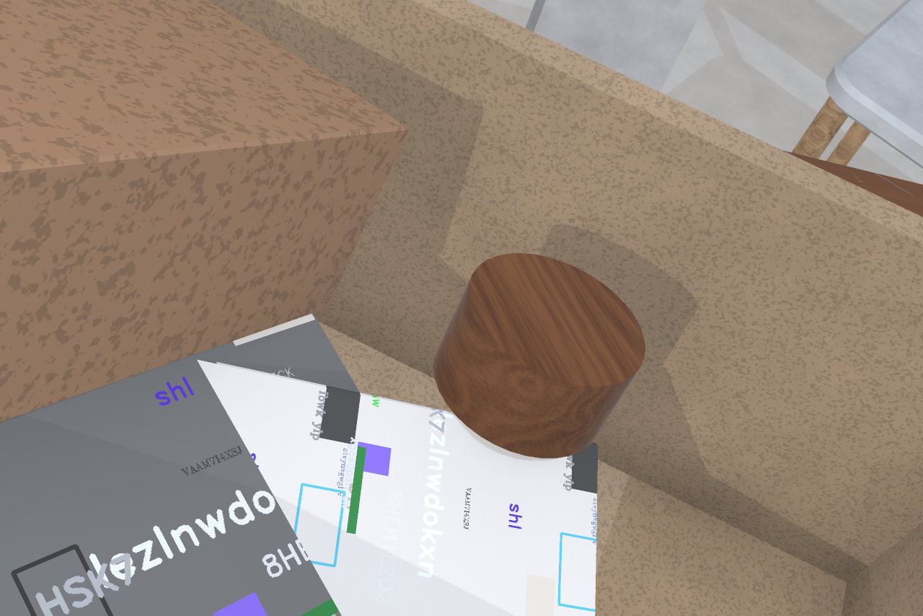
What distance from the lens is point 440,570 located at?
291mm

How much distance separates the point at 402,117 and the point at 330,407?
0.12 metres

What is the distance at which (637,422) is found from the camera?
0.43 meters

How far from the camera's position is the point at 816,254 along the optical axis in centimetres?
34.7

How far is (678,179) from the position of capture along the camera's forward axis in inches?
13.65

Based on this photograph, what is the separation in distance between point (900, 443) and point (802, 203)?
0.353 feet

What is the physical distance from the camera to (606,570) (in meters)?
0.43

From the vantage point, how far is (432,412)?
31.0cm

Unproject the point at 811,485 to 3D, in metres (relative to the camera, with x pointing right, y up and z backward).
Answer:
(0.132, -0.067, -0.422)

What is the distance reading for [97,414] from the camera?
27.1 centimetres

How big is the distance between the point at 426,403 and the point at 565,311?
0.494ft

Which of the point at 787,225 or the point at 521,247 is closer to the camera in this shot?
the point at 787,225

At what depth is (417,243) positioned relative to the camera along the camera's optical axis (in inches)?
16.16

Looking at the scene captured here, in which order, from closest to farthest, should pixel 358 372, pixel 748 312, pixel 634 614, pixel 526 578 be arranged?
pixel 526 578, pixel 748 312, pixel 634 614, pixel 358 372

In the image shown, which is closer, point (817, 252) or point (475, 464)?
point (475, 464)

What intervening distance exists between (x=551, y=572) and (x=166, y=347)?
0.12 meters

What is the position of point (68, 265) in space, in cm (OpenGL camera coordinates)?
(-7.4, 0.8, -21.1)
